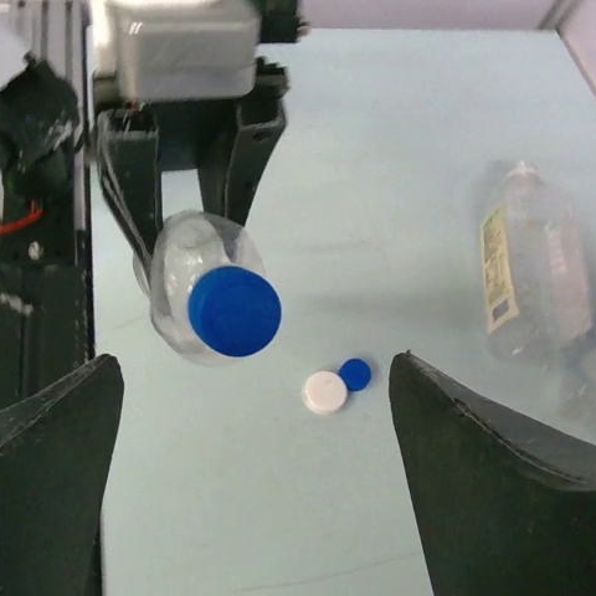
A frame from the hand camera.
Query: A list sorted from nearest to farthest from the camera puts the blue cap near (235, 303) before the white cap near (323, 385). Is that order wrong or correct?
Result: Correct
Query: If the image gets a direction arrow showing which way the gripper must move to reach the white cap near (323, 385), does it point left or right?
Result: Right
